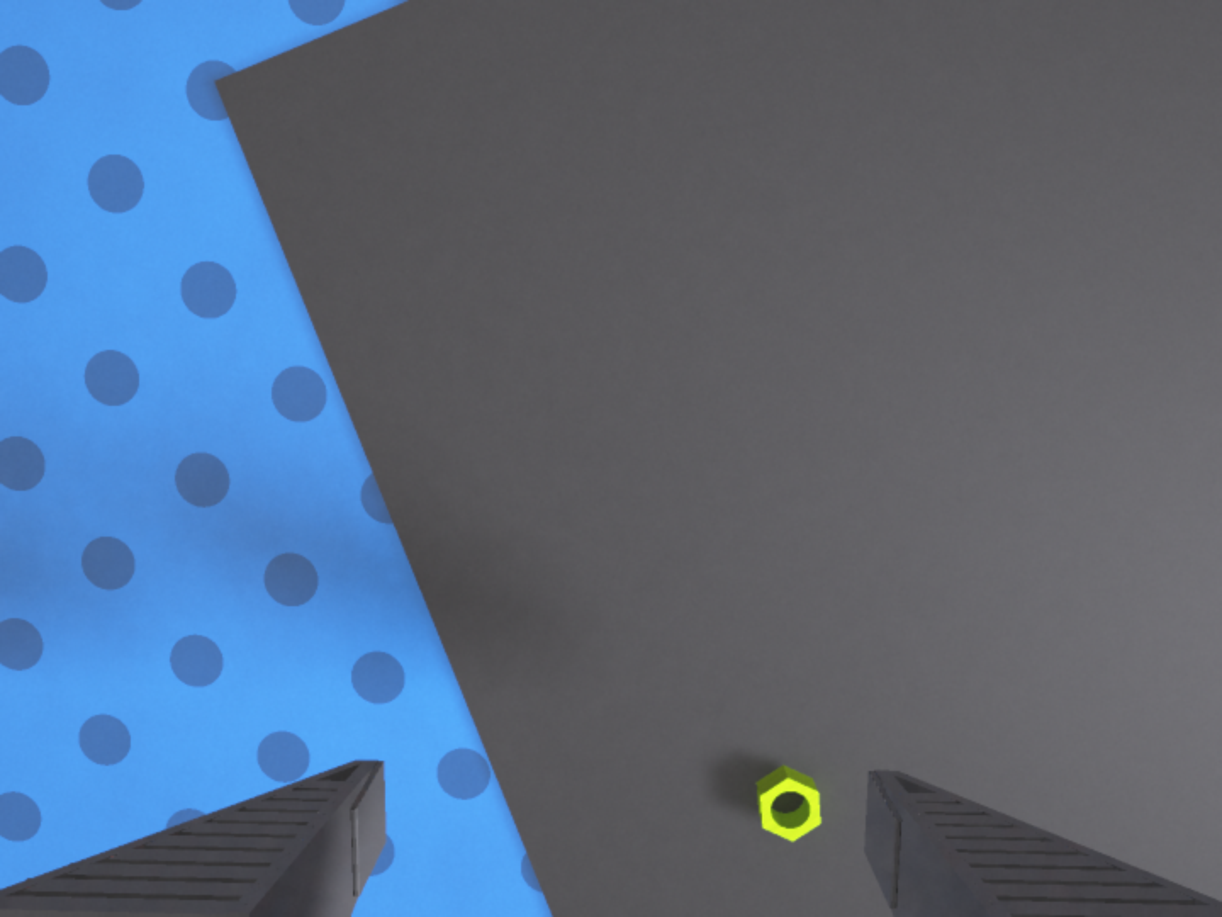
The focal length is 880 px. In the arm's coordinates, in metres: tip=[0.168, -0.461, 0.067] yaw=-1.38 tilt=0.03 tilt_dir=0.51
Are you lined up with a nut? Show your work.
Nut: at (795, 819)
Going straight down, the gripper lands at: (627, 715)
Gap right in the picture ≈ 0.038 m
Gap up in the picture ≈ -0.022 m
Picture right, in the arm's axes = (cos(yaw), sin(yaw)) = (cos(-1.38), sin(-1.38)) = (0.190, -0.982)
Picture up, in the arm's axes = (-sin(yaw), cos(yaw)) = (0.982, 0.190)
Move = gap right × picture right + gap up × picture up = 0.038 × (0.190, -0.982) + (-0.022) × (0.982, 0.190) = (-0.014, -0.041) m
Goal = tip + move = (0.168, -0.461) + (-0.014, -0.041) = (0.154, -0.502) m
Length of the move = √((-0.014)² + (-0.041)²) = 0.043 m
Lined up (within 0.02 m)? 0.043 ≥ 0.02, so no
